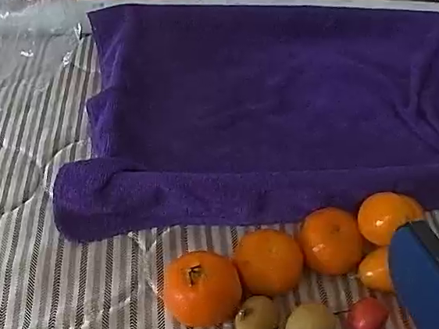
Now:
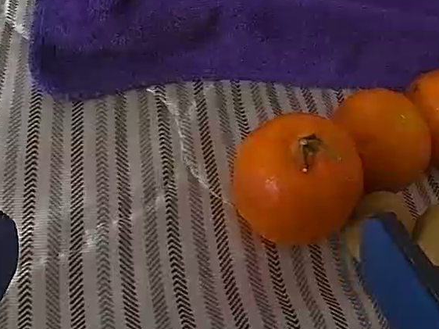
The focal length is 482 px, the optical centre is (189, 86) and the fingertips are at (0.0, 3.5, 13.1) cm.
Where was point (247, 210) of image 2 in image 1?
[168, 307]
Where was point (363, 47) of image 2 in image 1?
[265, 197]
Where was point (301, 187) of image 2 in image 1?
[191, 297]
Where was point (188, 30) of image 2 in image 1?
[143, 201]
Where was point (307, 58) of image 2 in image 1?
[228, 208]
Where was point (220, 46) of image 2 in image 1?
[170, 206]
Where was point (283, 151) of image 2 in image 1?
[181, 276]
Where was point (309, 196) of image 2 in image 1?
[196, 302]
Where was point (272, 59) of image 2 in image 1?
[205, 211]
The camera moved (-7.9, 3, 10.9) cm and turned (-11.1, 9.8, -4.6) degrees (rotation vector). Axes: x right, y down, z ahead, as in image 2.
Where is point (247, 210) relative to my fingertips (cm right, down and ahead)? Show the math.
In image 1: (168, 307)
Lens distortion: large, but it has little effect on this depth
Without the rotation = (168, 307) rotated by (11.1, -9.8, 4.6) degrees = (74, 200)
Shift in x = 74 - 247 = -173 px
Pixels from centre = 74 - 189 = -115 px
Depth = (focal length * move right - pixels from centre * move ahead) / shift = (482 * (-7.9) - (-115) * 10.9) / (-173) = (-3807.8 - (-1253.5)) / (-173) = -2554.3 / (-173) = 14.8 cm
Right of the camera = (x - centre x) * depth / focal length = (247 - 189) * 14.8 / 482 = 1.8 cm
Down from the camera = (y - centre y) * depth / focal length = (210 - 86) * 14.8 / 482 = 3.8 cm
From the fingertips = (right, down, depth) - fingertips = (1.8, 3.8, 14.8) - (0.0, 3.5, 13.1) = (1.8, 0.3, 1.7) cm
Between the fingers? no
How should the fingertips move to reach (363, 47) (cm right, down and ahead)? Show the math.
In image 1: (265, 197)
Lens distortion: small
Without the rotation = (265, 197) rotated by (11.1, -9.8, 4.6) degrees = (176, 103)
Shift in x = 176 - 363 = -187 px
Pixels from centre = 176 - 189 = -13 px
Depth = (focal length * move right - pixels from centre * move ahead) / shift = (482 * (-7.9) - (-13) * 10.9) / (-187) = (-3807.8 - (-141.7)) / (-187) = -3666.1 / (-187) = 19.6 cm
Right of the camera ~ 7.4 cm
Down from the camera ~ -1.7 cm
From the fingertips = (right, down, depth) - fingertips = (7.4, -1.7, 19.6) - (0.0, 3.5, 13.1) = (7.4, -5.2, 6.5) cm
Between the fingers? no
